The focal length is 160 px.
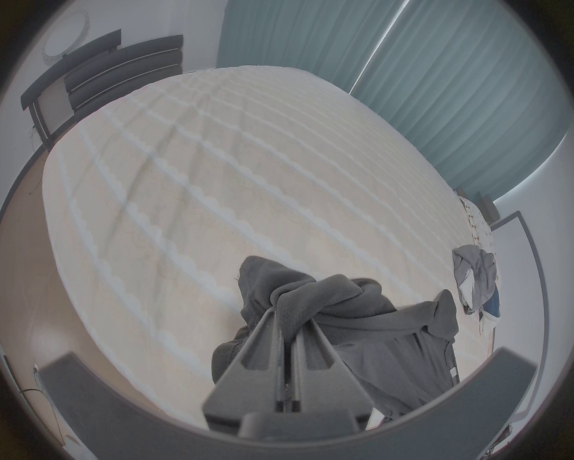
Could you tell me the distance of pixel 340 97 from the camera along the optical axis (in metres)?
0.651

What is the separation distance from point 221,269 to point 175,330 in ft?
0.269

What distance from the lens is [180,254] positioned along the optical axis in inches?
5.96

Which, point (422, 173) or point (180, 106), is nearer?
point (180, 106)

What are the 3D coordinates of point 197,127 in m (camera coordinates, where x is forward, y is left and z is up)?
(0.234, 0.167, 0.192)

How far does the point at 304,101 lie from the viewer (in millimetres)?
436

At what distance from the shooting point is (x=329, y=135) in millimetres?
362

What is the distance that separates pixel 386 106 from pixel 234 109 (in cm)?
134.5

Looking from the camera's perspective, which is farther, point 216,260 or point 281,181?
point 281,181

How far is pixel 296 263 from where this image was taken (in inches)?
7.53

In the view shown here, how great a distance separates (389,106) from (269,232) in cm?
150.3

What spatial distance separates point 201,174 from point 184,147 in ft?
0.235

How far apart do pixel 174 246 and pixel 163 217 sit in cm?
4.2

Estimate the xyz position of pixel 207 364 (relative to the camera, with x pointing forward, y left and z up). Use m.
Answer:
(0.115, 0.080, -0.136)

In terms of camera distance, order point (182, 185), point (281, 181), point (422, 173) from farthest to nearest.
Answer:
1. point (422, 173)
2. point (281, 181)
3. point (182, 185)

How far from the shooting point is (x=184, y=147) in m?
0.208

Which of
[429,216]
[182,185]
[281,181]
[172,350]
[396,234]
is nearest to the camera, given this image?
[172,350]

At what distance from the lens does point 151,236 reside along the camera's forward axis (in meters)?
0.146

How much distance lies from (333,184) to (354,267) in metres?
0.155

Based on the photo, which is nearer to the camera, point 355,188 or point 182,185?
point 182,185

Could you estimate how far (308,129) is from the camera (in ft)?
1.123

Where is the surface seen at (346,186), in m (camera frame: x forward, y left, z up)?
(0.288, -0.119, 0.086)

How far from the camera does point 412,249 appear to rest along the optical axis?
283 mm
